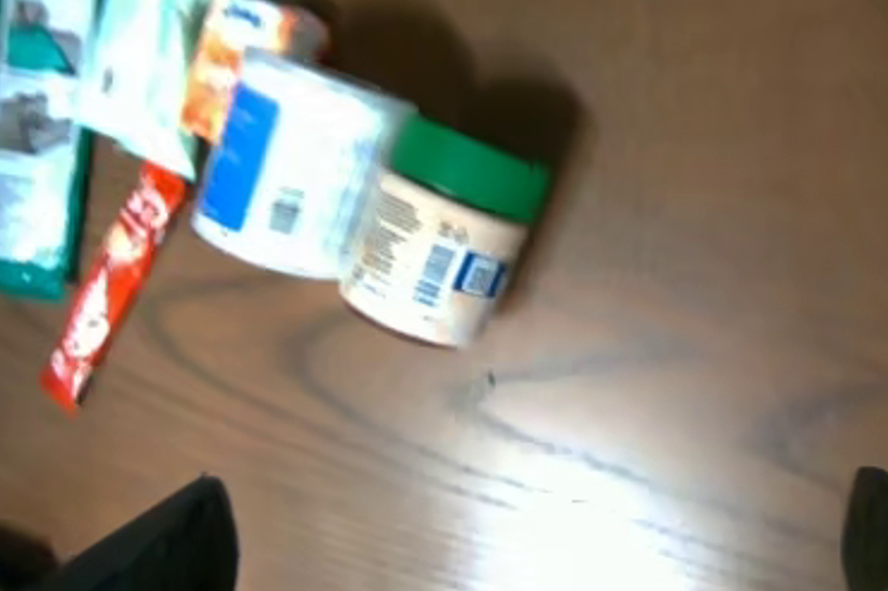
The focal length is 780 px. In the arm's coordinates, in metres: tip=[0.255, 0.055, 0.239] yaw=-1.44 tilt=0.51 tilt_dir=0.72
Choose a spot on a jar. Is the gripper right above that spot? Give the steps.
Jar: pixel (455, 199)
Where the gripper would land: (702, 333)
Error right in the image ~ -0.090 m
Error up in the image ~ 0.055 m
Image right, in the arm's axes = (cos(yaw), sin(yaw)) = (cos(-1.44), sin(-1.44)) = (0.130, -0.991)
Image up, in the arm's axes = (-sin(yaw), cos(yaw)) = (0.991, 0.130)
Move = error right * image right + error up * image up = -0.090 * (0.130, -0.991) + 0.055 * (0.991, 0.130) = (0.043, 0.096) m
Target = tip + move = (0.255, 0.055) + (0.043, 0.096) = (0.298, 0.151) m
Distance to move = sqrt(0.043**2 + 0.096**2) = 0.105 m
Lined up (within 0.02 m)? 0.105 >= 0.02, so no
